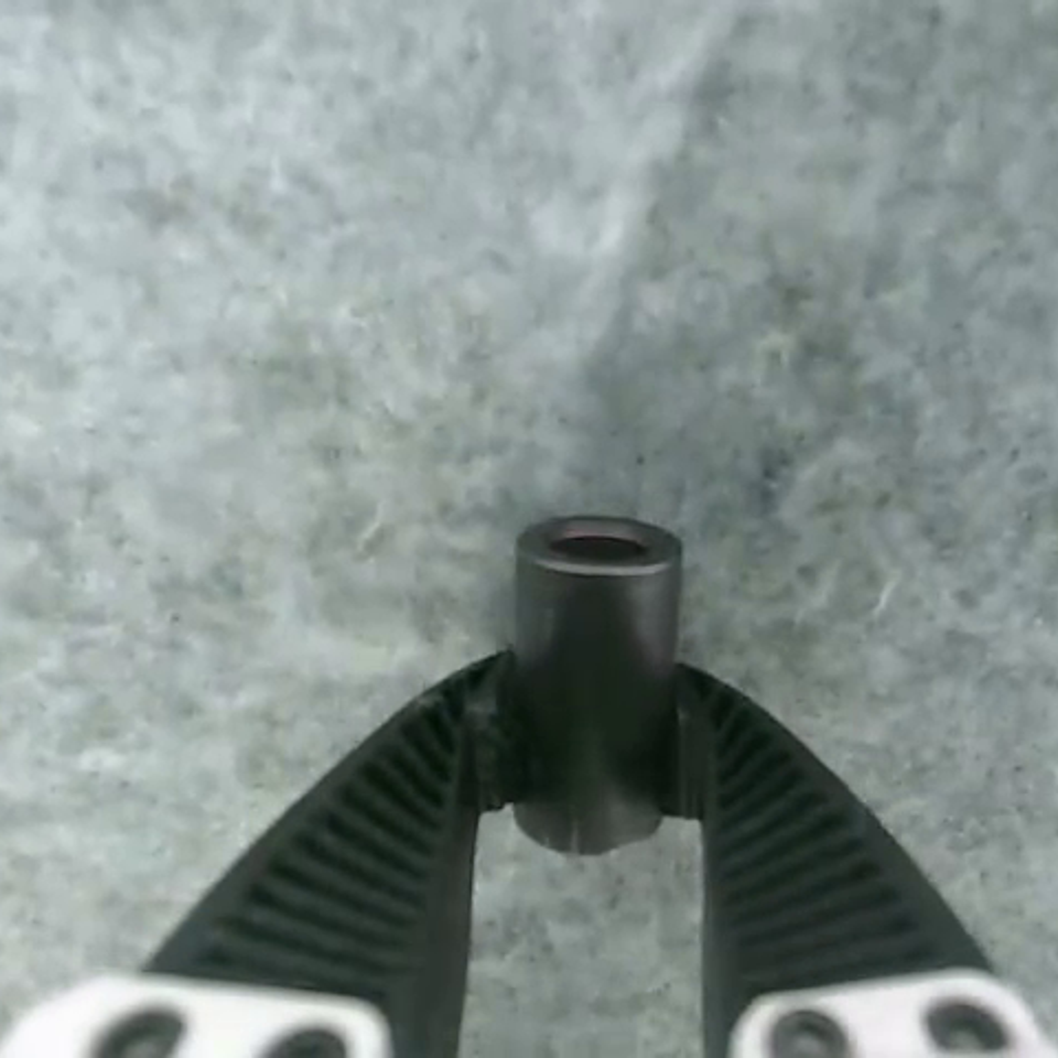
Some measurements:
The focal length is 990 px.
Would a ruler show the black sleeve located at [598, 598] as wider than 40 mm?
1. Yes
2. No
2.
How far does the black sleeve located at [598, 598] extend at its longest?
1. 22 mm
2. 39 mm
3. 8 mm
4. 13 mm
2.
What depth does the camera see the black sleeve located at [598, 598] at?
1. 105 mm
2. 49 mm
3. 22 mm
1.
